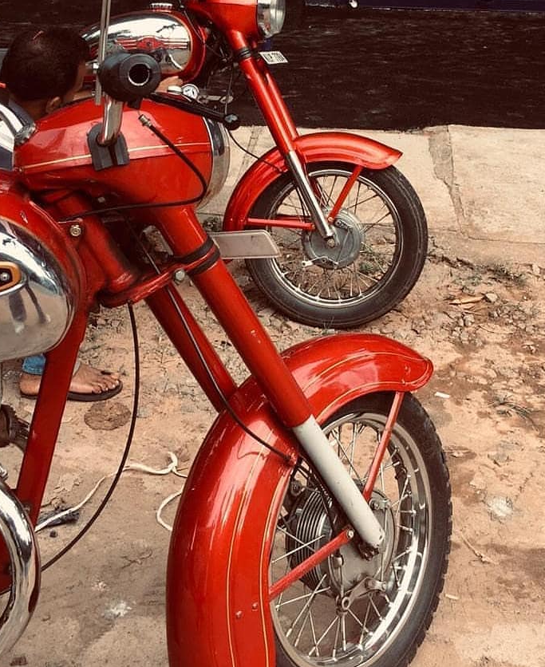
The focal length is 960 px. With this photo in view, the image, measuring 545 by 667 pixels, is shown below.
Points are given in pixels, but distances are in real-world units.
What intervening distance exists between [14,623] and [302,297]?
85.2 inches

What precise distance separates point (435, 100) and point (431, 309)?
3.16 metres

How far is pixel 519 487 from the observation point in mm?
2946

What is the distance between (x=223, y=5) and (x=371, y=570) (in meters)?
1.99

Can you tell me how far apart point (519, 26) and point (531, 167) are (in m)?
4.51

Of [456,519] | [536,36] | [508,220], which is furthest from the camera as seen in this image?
[536,36]

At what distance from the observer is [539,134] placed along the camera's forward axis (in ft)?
18.3

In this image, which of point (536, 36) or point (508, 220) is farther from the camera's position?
point (536, 36)

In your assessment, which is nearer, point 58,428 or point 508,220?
point 58,428

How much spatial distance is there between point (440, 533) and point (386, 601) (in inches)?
8.0

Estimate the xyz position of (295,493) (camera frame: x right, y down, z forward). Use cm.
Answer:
(5, 36, 216)

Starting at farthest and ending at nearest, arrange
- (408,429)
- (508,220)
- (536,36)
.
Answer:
1. (536,36)
2. (508,220)
3. (408,429)

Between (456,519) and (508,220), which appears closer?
(456,519)

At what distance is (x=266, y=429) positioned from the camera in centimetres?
185

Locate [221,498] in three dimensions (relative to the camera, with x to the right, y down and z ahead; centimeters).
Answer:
(-9, 30, 179)

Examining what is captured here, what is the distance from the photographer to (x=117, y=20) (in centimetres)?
321

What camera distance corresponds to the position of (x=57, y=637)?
7.84 ft

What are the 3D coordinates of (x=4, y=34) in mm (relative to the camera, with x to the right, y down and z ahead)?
(-2300, -2563, 8211)

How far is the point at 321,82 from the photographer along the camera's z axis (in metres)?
6.96

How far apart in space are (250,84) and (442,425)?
136 centimetres

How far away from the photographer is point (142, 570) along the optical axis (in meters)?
2.59

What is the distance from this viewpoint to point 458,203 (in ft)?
15.2

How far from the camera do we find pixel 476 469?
303 centimetres
